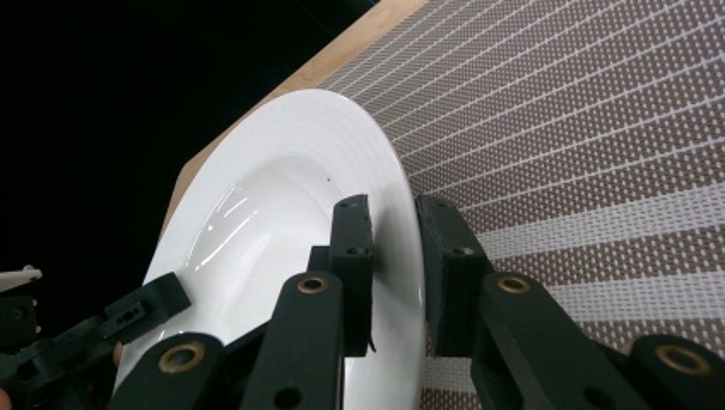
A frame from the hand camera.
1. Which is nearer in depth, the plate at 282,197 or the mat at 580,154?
Of the plate at 282,197 and the mat at 580,154, the shallower in depth is the mat.
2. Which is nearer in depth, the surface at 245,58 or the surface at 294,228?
Of the surface at 245,58 and the surface at 294,228, the shallower in depth is the surface at 294,228.
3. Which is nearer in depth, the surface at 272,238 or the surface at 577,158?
Of the surface at 272,238 and the surface at 577,158, the shallower in depth is the surface at 577,158.
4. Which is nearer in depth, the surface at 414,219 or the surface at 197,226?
Of the surface at 414,219 and the surface at 197,226, the shallower in depth is the surface at 414,219.
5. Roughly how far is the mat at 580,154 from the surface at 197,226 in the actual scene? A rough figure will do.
Between the mat at 580,154 and the surface at 197,226, the distance is 0.21 meters.
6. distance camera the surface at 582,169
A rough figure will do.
The z-distance from the camera to the surface at 582,169 is 0.12 meters.
